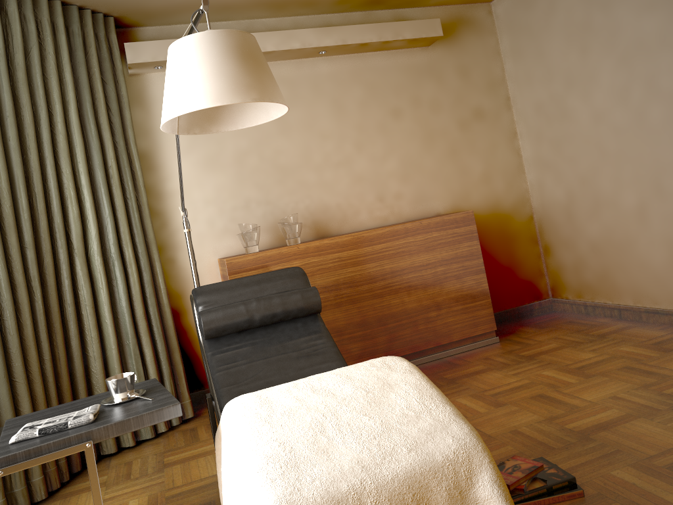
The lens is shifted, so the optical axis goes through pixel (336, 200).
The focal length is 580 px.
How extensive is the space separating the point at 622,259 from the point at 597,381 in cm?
125

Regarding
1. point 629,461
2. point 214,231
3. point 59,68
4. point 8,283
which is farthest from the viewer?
point 214,231

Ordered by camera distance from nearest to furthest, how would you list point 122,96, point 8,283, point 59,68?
1. point 8,283
2. point 59,68
3. point 122,96

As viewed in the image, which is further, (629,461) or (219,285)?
(219,285)

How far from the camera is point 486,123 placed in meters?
4.50

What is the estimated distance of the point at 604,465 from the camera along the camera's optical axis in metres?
1.98

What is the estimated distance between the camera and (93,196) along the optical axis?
3.22m

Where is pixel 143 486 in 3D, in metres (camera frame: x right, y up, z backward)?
(-0.85, -1.26, -2.56)

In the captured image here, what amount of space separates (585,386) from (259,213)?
7.23ft

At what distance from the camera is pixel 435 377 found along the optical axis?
3.36 metres

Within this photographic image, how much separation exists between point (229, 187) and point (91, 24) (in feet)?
4.18

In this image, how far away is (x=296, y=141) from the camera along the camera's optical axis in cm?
403

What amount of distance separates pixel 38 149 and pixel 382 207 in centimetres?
224

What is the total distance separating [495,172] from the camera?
448cm

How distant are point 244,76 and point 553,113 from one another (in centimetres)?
294

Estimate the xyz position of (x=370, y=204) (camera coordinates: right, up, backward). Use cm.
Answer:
(24, -3, -415)

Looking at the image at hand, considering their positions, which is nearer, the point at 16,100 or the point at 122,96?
the point at 16,100

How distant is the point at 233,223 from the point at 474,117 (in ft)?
6.61

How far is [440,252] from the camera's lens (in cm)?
379

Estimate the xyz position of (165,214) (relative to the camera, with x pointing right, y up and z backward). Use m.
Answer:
(-1.10, -0.09, -3.73)

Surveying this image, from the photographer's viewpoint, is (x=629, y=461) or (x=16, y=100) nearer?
(x=629, y=461)

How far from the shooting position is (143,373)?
3.21 metres

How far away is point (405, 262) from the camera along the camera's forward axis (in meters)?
3.71
